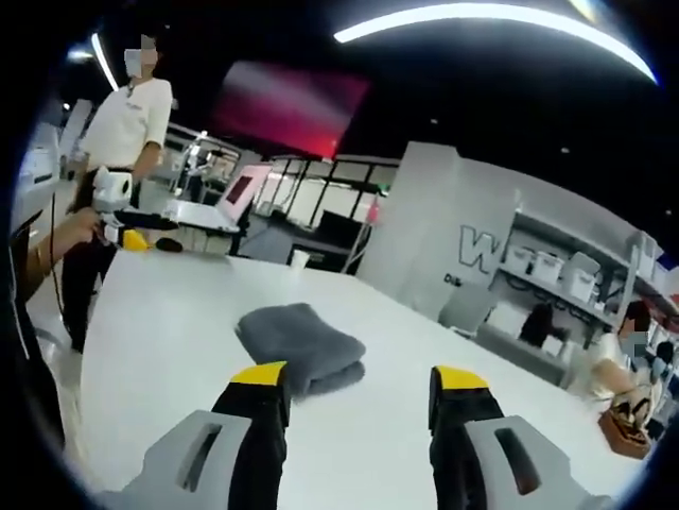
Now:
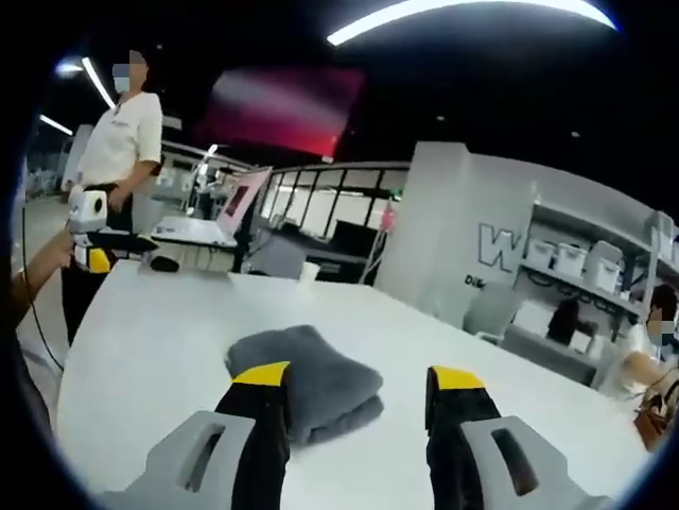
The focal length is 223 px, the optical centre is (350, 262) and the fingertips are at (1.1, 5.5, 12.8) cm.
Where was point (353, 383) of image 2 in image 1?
[342, 349]
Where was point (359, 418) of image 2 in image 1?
[346, 378]
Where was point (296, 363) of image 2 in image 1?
[298, 332]
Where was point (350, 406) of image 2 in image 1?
[339, 367]
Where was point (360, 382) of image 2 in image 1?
[347, 349]
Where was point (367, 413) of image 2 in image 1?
[352, 375]
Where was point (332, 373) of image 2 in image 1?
[326, 340]
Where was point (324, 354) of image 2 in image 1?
[318, 326]
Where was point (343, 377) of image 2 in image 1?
[335, 344]
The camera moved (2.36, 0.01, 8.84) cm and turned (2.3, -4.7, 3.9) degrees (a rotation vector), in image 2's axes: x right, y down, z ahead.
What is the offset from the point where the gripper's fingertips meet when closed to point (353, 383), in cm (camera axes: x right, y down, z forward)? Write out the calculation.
Same point in image 1: (342, 349)
Lens distortion: too large to triangulate
Depth ≈ 28.6 cm
Right of the camera ≈ 0.5 cm
Down from the camera ≈ 17.3 cm
Offset = (right, down, depth) - fingertips = (0.5, 17.3, 28.6) - (1.1, 5.5, 12.8) = (-0.6, 11.8, 15.8) cm
If I closed now, would that point be between the fingertips? no
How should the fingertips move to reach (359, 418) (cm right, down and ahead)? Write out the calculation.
Same point in image 1: (346, 378)
Lens distortion: too large to triangulate
Depth ≈ 26.8 cm
Right of the camera ≈ 1.2 cm
Down from the camera ≈ 22.8 cm
Offset = (right, down, depth) - fingertips = (1.2, 22.8, 26.8) - (1.1, 5.5, 12.8) = (0.1, 17.3, 14.0) cm
If I closed now, would that point be between the fingertips? no
